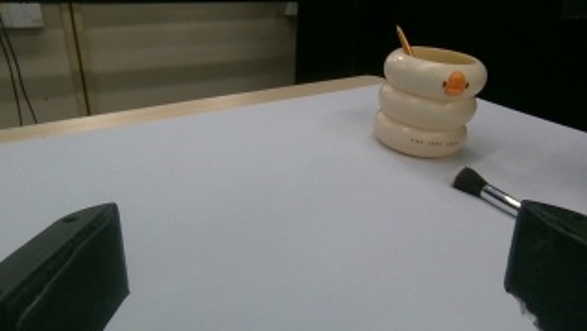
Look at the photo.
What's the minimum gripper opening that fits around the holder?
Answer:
Somewhere near 9.7 cm.
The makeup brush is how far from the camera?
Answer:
The camera is 36.0 cm from the makeup brush.
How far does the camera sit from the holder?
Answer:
Close to 39.5 cm.
